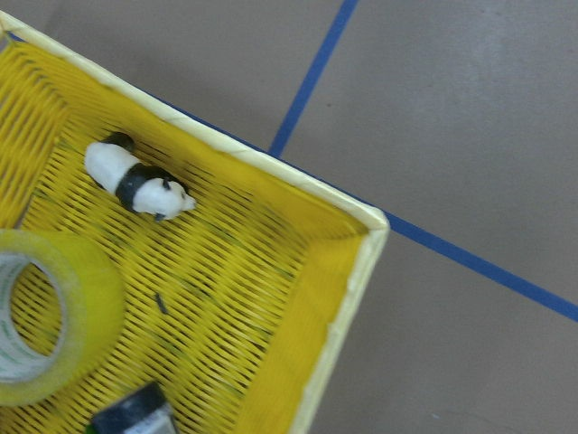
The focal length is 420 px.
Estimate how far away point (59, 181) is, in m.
0.326
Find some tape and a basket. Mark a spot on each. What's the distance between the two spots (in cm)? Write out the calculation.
Tape: pixel (83, 276), depth ≈ 27.5 cm
Basket: pixel (259, 273), depth ≈ 29.5 cm
Difference across the image ≈ 11.5 cm
Depth difference = 29.5 - 27.5 = 2.0 cm
Total distance = √(difference across the image² + depth difference²) = √(11.5² + 2.0²) = 11.7 cm
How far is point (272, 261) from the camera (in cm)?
29.5
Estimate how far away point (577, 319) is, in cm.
28.2
